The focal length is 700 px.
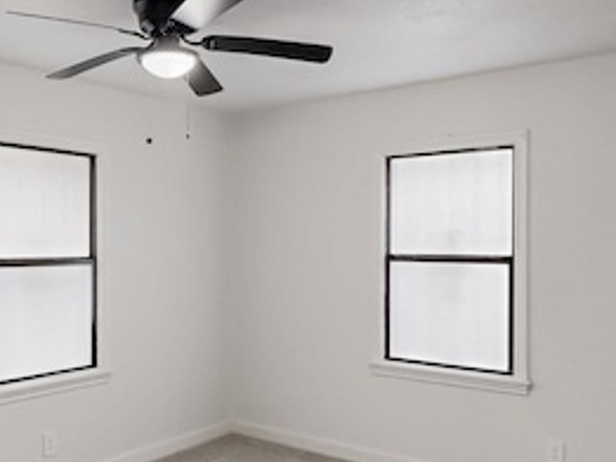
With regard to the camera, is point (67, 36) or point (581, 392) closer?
point (67, 36)

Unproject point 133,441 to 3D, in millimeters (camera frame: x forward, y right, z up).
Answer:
(4627, -1205, -1444)

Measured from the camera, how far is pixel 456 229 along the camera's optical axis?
4.61 meters

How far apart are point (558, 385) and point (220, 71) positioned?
2.65 m

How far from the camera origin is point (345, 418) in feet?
16.3

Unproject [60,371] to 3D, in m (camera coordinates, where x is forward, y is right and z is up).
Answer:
(4.16, -1.55, -0.88)

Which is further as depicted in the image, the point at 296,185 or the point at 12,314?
the point at 296,185

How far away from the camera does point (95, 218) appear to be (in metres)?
4.40

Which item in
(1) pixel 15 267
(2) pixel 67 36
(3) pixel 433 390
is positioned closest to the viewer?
(2) pixel 67 36

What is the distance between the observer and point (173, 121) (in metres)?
4.99

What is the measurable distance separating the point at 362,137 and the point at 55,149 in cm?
205

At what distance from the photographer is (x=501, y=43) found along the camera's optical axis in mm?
3798

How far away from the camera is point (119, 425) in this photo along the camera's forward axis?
14.8 ft

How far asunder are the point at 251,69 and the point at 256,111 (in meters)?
1.31

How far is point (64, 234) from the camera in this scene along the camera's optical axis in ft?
13.9

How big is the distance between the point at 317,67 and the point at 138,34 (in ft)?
4.86

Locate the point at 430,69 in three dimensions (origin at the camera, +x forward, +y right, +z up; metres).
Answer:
(4.29, 0.69, 0.95)

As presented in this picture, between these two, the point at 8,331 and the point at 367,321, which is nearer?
the point at 8,331

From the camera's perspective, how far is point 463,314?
4586 mm

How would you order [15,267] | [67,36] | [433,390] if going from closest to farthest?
[67,36]
[15,267]
[433,390]

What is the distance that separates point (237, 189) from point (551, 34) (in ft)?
8.53

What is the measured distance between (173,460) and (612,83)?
3.57 meters

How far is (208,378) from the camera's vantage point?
5.35 metres
